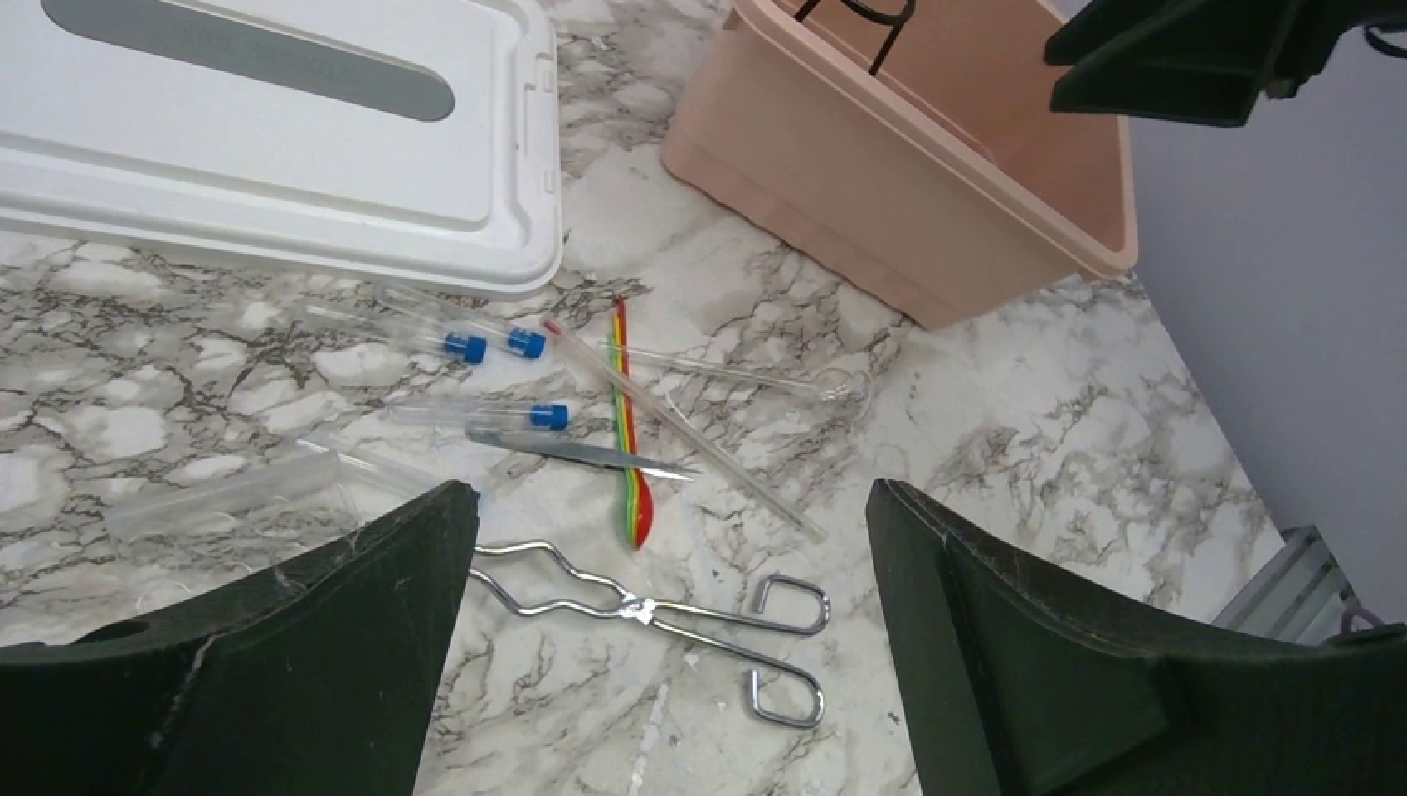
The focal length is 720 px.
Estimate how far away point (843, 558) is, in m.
0.43
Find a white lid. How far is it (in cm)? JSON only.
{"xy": [168, 153], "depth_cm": 31.3}
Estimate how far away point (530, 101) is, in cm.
41.8
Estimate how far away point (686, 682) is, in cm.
35.6
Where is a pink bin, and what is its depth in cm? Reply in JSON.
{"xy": [949, 191], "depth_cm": 40.4}
